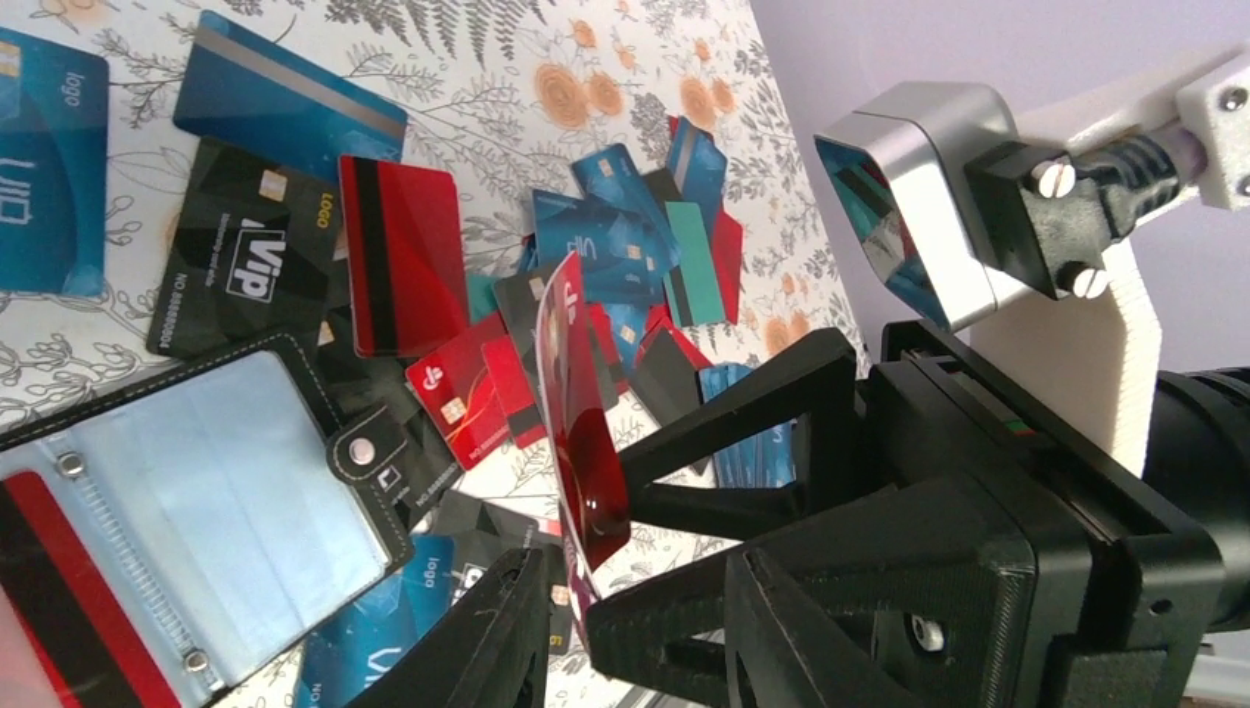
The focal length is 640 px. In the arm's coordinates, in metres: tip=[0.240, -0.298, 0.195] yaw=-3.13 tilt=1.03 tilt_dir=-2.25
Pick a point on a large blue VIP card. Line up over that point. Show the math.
Large blue VIP card: at (53, 77)
Where the gripper would land: (256, 560)
Error right in the picture ~ -0.081 m
Error up in the picture ~ 0.153 m
Picture right, in the arm's axes = (cos(yaw), sin(yaw)) = (cos(-3.13), sin(-3.13)) = (-1.000, -0.012)
Picture up, in the arm's axes = (-sin(yaw), cos(yaw)) = (0.012, -1.000)
Move = error right * picture right + error up * picture up = -0.081 * (-1.000, -0.012) + 0.153 * (0.012, -1.000) = (0.083, -0.152) m
Goal = tip + move = (0.240, -0.298) + (0.083, -0.152) = (0.323, -0.450) m
Length of the move = sqrt(0.083**2 + (-0.152)**2) = 0.173 m
Already lined up (within 0.02 m)? 0.173 >= 0.02, so no
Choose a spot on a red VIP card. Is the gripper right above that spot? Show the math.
Red VIP card: at (401, 199)
Where the gripper would land: (256, 560)
Error right in the picture ~ 0.038 m
Error up in the picture ~ 0.154 m
Picture right, in the arm's axes = (cos(yaw), sin(yaw)) = (cos(-3.13), sin(-3.13)) = (-1.000, -0.012)
Picture up, in the arm's axes = (-sin(yaw), cos(yaw)) = (0.012, -1.000)
Move = error right * picture right + error up * picture up = 0.038 * (-1.000, -0.012) + 0.154 * (0.012, -1.000) = (-0.036, -0.154) m
Goal = tip + move = (0.240, -0.298) + (-0.036, -0.154) = (0.204, -0.452) m
Length of the move = sqrt((-0.036)**2 + (-0.154)**2) = 0.158 m
Lined up (within 0.02 m)? 0.158 >= 0.02, so no
